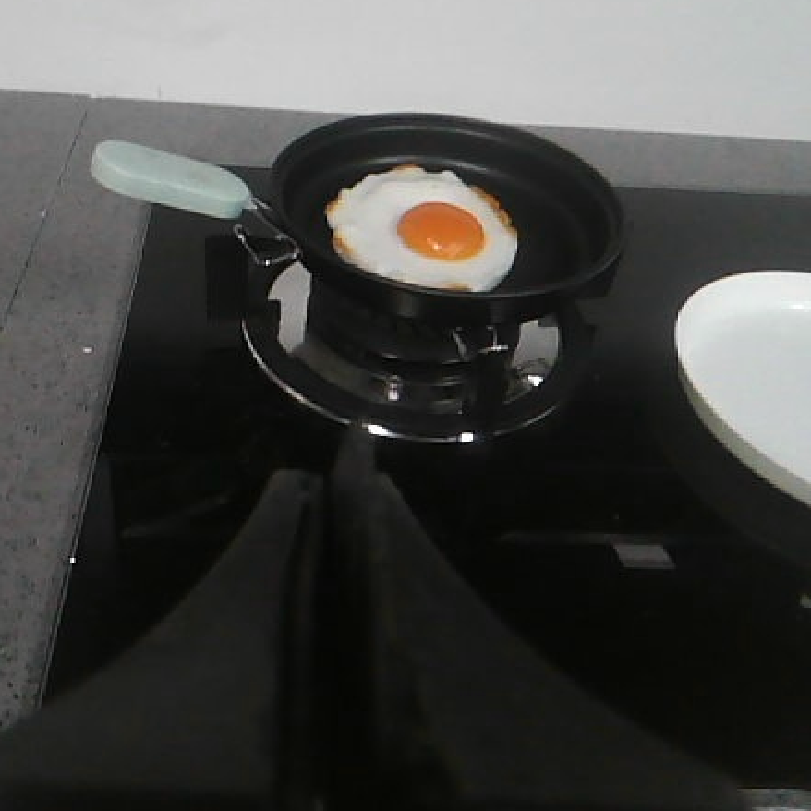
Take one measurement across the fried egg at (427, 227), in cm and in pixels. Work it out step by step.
True size ≈ 8.9 cm
Edges: (327, 215), (516, 238)
Apparent size = √((516 - 327)² + (238 - 215)²) = 190 px
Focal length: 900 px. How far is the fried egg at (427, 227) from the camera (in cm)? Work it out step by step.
Distance from the camera = focal length · true size / apparent size = 900 · 8.9 / 190 = 42.2 cm
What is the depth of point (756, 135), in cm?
73.5
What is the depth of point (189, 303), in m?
0.481
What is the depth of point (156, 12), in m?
0.641
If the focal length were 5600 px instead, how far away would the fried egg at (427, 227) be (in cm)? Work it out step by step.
Distance from the camera = focal length · true size / apparent size = 5600 · 8.9 / 190 = 262.3 cm
